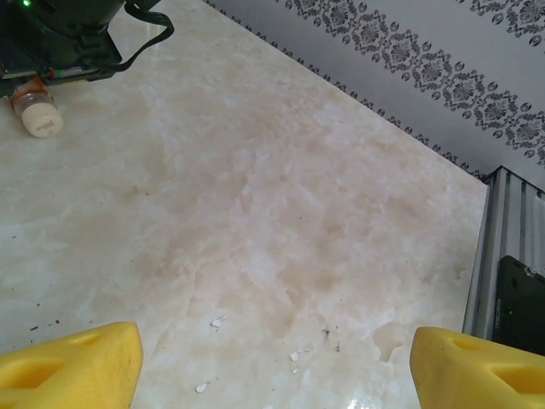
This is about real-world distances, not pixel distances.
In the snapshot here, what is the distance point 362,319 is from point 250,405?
0.136 m

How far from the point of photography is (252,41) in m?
0.600

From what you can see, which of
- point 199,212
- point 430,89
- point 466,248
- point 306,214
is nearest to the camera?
point 199,212

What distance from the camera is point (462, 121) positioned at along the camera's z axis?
1.979ft

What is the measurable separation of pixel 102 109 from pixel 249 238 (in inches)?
8.80

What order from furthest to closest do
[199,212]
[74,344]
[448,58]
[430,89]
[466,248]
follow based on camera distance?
1. [430,89]
2. [448,58]
3. [466,248]
4. [199,212]
5. [74,344]

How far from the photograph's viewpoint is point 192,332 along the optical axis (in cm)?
29.2

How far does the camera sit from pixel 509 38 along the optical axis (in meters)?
0.507

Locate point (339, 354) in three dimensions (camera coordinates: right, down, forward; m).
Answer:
(0.060, 0.135, 0.320)

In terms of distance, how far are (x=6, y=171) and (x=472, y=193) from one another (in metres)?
0.584

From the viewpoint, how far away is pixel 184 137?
420 millimetres

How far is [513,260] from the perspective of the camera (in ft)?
1.507

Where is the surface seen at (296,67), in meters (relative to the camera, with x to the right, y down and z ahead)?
(0.039, -0.225, 0.596)

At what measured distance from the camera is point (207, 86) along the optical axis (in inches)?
19.33

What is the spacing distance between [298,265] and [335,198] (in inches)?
4.49

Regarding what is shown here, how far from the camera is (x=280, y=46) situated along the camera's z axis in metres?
0.681

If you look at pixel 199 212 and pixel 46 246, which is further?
pixel 199 212

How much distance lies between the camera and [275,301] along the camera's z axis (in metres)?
0.331

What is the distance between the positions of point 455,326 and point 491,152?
362 millimetres

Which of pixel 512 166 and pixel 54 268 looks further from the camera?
pixel 512 166

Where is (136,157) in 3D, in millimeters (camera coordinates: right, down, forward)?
(-144, -50, 381)

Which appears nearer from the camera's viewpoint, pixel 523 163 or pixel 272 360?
pixel 272 360

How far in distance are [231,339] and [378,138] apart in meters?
0.382
